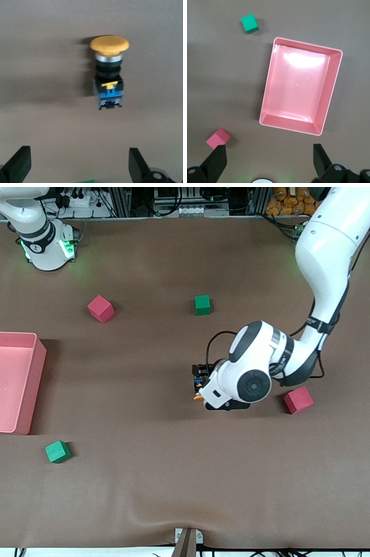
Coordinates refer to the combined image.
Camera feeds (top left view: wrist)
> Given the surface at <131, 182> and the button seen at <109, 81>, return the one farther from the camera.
The surface at <131, 182>.
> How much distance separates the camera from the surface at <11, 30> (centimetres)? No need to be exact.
17 centimetres.
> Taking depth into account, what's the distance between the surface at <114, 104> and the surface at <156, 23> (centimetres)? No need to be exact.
10 centimetres.
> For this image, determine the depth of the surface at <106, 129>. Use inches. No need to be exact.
11 inches.
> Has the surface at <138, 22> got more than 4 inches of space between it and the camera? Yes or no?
Yes.
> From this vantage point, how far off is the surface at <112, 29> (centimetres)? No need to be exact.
18 centimetres.
